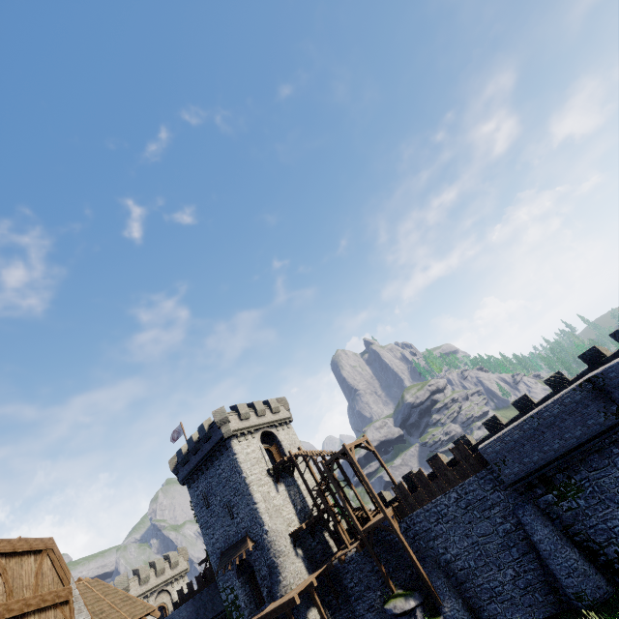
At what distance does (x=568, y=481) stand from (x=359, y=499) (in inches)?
625

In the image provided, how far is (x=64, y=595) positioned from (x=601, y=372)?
26902 mm

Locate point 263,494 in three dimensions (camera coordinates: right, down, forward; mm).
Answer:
(-4460, 17981, 30047)

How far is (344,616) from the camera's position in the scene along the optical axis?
24.6 meters

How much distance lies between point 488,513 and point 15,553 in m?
25.3

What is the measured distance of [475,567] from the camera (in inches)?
843

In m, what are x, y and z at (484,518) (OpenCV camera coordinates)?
(12.09, 14.50, 21.44)

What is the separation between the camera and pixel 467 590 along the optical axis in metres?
21.5

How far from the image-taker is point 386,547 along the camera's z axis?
81.9 ft

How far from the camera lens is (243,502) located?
30203 millimetres

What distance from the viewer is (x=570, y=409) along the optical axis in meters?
19.1

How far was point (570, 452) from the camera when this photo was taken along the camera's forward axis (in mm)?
18891

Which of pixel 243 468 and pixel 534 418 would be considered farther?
pixel 243 468

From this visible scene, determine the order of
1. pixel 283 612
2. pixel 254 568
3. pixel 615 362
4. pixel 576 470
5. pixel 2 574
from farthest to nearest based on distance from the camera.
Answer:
pixel 254 568 → pixel 283 612 → pixel 576 470 → pixel 615 362 → pixel 2 574

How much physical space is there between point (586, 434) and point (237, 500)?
95.2 feet

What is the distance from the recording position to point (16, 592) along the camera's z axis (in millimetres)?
9031

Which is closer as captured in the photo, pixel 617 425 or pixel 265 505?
pixel 617 425

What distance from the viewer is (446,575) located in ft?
73.3

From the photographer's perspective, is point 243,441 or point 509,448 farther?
point 243,441

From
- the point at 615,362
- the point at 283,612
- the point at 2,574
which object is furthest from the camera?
the point at 283,612

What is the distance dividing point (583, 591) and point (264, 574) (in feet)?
76.4

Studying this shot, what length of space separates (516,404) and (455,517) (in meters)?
9.71

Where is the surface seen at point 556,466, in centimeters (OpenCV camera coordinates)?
(1558, 991, 1952)
